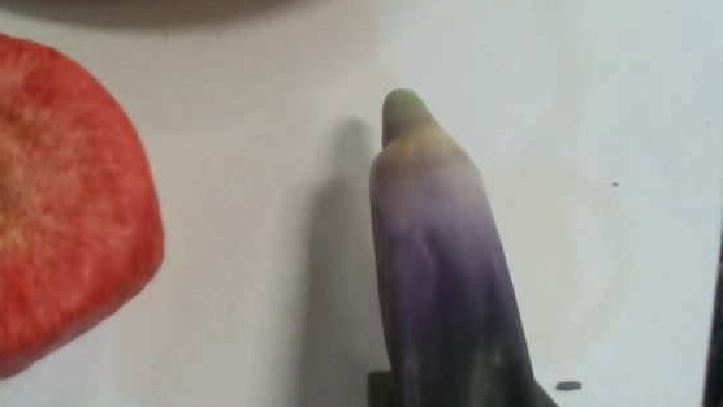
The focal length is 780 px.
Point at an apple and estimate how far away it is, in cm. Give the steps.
Pixel: (27, 225)
Endpoints: (27, 40), (27, 367)
Apparent size = 367 − 40 = 327 px
Actual size ≈ 6.6 cm
Depth = focal length × actual size / apparent size = 780 × 6.6 / 327 = 15.7 cm
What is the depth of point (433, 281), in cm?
15.2
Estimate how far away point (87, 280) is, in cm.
15.6
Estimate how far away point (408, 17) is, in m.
0.245
